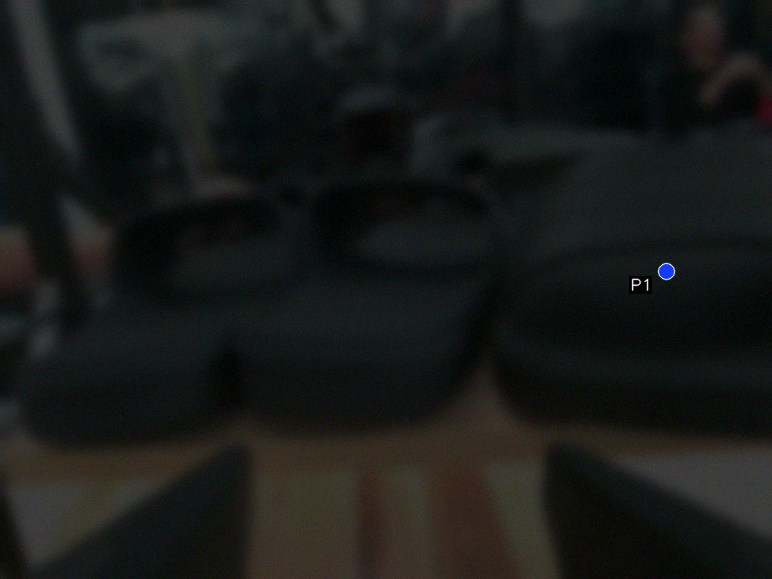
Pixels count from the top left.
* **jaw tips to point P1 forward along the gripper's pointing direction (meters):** 0.141
